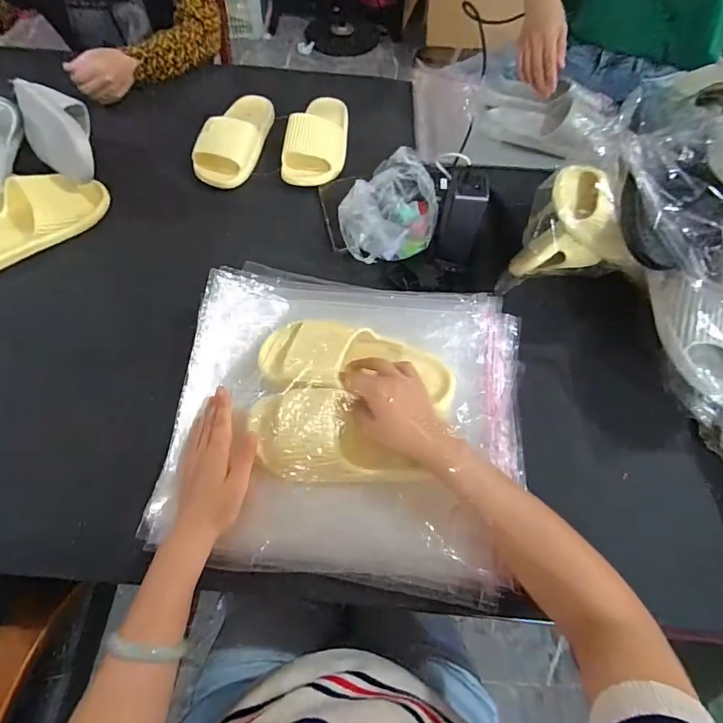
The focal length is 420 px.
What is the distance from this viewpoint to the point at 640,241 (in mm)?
506

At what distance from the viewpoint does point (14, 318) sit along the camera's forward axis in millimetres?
713

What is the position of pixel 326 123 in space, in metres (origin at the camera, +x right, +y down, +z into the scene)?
(-0.064, -0.438, 0.781)

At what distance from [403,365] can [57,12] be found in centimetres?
126.7

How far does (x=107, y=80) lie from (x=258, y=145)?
31.1 cm

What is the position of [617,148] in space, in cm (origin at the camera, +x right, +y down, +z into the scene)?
(31.5, -26.1, 52.1)

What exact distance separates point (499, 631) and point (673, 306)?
976 mm

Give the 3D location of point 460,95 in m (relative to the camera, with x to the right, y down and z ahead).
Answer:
(0.185, -0.498, 0.795)

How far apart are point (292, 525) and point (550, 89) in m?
0.81

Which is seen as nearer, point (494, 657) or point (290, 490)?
point (290, 490)

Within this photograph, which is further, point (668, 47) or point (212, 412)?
point (668, 47)

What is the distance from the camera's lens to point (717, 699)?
0.82 m

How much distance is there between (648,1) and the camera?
0.73m

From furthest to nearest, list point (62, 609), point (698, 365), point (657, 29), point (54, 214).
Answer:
point (657, 29) > point (54, 214) > point (62, 609) > point (698, 365)

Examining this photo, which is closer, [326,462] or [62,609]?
[326,462]

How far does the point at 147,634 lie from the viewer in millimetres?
375

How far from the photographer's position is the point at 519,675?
41.59 inches

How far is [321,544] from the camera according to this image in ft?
1.49

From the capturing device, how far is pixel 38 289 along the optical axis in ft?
2.34

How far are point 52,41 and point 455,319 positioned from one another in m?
1.25

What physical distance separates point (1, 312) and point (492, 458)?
0.80 meters

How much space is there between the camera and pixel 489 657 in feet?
3.63

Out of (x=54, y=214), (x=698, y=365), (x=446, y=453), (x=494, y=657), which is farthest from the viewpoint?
(x=494, y=657)
